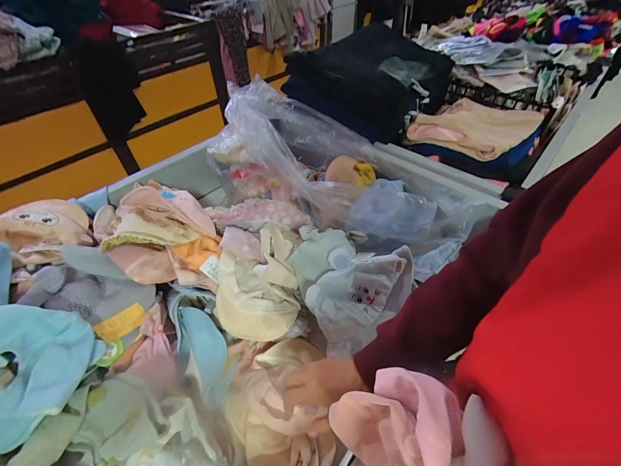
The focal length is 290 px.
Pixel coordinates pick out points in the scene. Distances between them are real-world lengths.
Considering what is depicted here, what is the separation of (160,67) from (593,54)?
2.404 meters

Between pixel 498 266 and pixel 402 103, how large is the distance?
0.678 meters

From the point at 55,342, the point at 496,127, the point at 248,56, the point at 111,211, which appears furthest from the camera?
the point at 248,56

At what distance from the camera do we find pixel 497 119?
0.844 m

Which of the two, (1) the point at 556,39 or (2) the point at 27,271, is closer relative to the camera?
(2) the point at 27,271

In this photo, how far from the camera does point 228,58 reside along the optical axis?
2113 millimetres

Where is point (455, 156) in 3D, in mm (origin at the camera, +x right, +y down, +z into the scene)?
(381, -202, 765)

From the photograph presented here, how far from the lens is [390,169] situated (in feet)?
2.479

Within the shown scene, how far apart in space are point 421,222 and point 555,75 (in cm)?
98.5

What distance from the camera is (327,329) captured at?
20.94 inches

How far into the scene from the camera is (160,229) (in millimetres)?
517

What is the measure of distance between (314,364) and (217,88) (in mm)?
2283

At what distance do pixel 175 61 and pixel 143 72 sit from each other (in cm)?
22.6

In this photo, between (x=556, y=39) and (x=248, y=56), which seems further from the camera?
(x=248, y=56)

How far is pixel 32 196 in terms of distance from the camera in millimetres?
1719

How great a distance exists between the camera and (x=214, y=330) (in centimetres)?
52.5

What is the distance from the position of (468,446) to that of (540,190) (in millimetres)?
233

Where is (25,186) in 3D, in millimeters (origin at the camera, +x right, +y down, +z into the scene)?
(-1671, -271, 1703)

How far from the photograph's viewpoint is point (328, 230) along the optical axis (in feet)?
1.969

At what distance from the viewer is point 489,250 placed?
1.035ft

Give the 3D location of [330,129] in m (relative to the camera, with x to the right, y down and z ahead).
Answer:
(0.057, -0.293, 0.823)

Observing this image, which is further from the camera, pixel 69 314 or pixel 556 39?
pixel 556 39

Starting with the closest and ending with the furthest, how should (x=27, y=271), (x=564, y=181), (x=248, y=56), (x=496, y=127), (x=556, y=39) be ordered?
1. (x=564, y=181)
2. (x=27, y=271)
3. (x=496, y=127)
4. (x=556, y=39)
5. (x=248, y=56)
